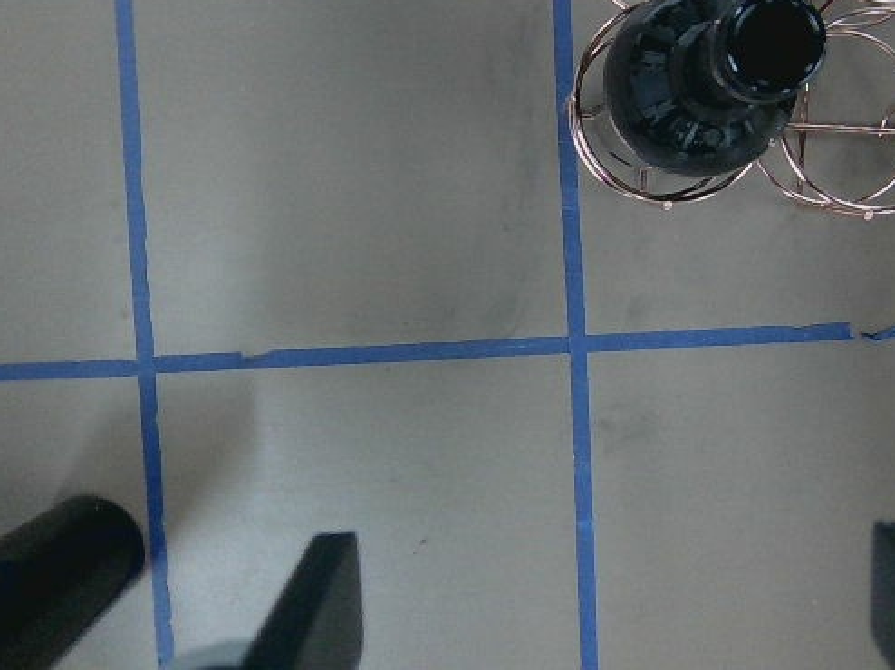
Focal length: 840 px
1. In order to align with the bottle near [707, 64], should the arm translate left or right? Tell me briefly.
Pretty sure it's right.
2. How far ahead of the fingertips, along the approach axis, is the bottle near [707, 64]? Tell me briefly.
The bottle near [707, 64] is 0.093 metres ahead.
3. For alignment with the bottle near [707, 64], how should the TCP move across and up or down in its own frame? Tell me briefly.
Go 0.034 metres to the right and 0.100 metres up.
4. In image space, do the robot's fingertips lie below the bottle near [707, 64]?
Yes.
